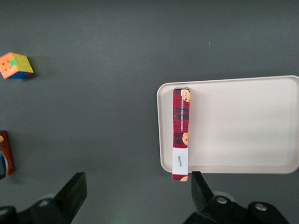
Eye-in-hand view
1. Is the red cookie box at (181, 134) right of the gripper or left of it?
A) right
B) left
A) right
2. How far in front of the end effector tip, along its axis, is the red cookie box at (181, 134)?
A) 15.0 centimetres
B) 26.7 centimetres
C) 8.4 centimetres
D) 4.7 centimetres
B) 26.7 centimetres
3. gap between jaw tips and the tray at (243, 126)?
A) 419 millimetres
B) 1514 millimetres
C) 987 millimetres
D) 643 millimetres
A) 419 millimetres
